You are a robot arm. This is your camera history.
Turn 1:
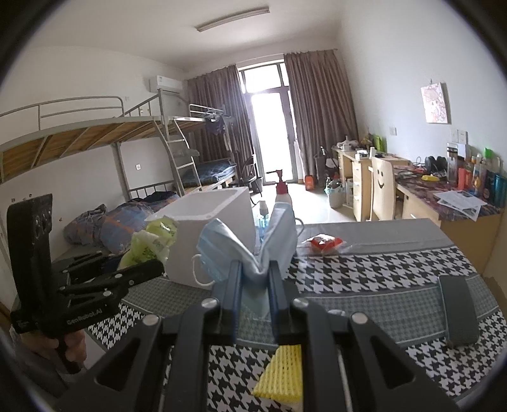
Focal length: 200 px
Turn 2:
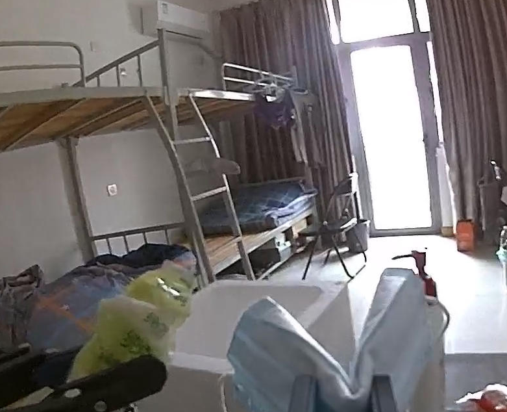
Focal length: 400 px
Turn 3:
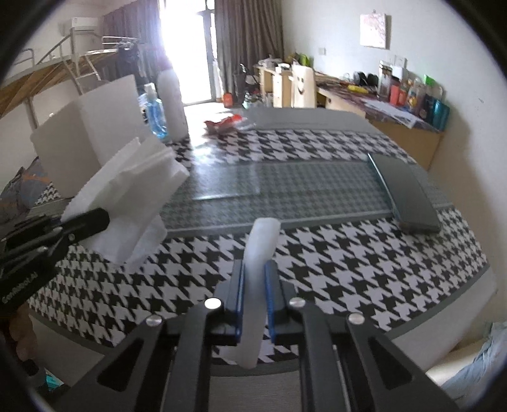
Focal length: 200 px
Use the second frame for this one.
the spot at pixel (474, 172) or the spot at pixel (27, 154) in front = spot at pixel (27, 154)
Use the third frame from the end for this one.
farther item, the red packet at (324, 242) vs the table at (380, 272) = red packet
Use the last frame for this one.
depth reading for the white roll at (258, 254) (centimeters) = 12
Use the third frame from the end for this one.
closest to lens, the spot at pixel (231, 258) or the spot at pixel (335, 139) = spot at pixel (231, 258)
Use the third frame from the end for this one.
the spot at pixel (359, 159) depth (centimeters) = 156
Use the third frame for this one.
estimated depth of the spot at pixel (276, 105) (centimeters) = 174
